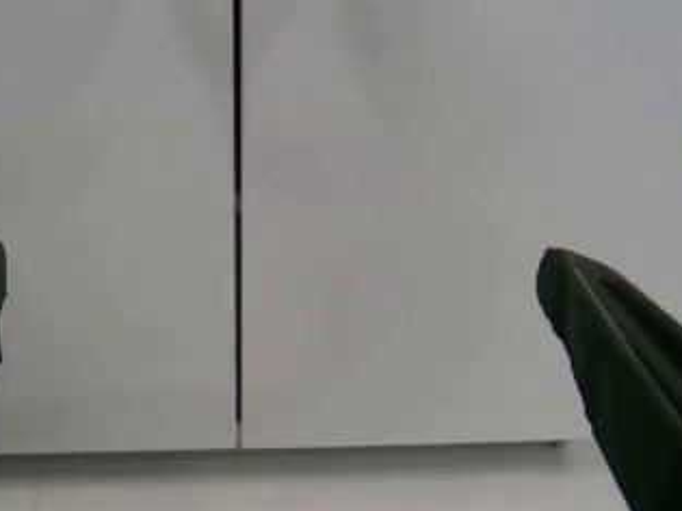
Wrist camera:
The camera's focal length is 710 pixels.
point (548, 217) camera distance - 42.9 cm.
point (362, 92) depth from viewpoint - 35.2 cm.
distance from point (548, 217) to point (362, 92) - 14.4 cm.
